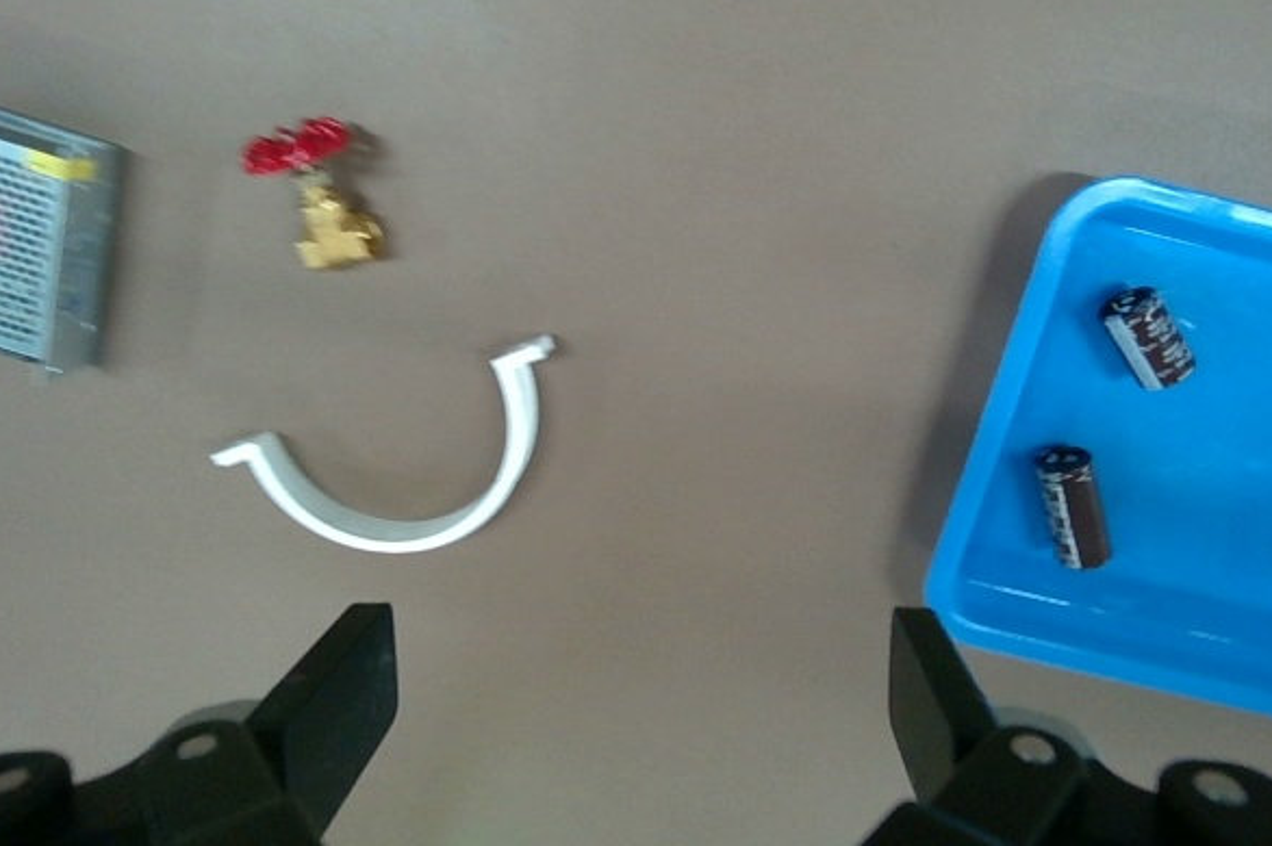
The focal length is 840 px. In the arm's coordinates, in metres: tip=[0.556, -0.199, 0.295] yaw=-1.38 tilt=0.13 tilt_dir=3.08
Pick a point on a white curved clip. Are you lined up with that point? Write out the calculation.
White curved clip: at (402, 536)
Spot straight below the gripper: (693, 332)
Gap right in the picture ≈ -0.168 m
Gap up in the picture ≈ -0.114 m
Picture right, in the arm's axes = (cos(yaw), sin(yaw)) = (cos(-1.38), sin(-1.38)) = (0.190, -0.982)
Picture up, in the arm's axes = (-sin(yaw), cos(yaw)) = (0.982, 0.190)
Move = gap right × picture right + gap up × picture up = -0.168 × (0.190, -0.982) + (-0.114) × (0.982, 0.190) = (-0.144, 0.143) m
Target = tip + move = (0.556, -0.199) + (-0.144, 0.143) = (0.412, -0.056) m
Distance to move = √((-0.144)² + 0.143²) = 0.203 m
Lined up (within 0.02 m)? 0.203 ≥ 0.02, so no
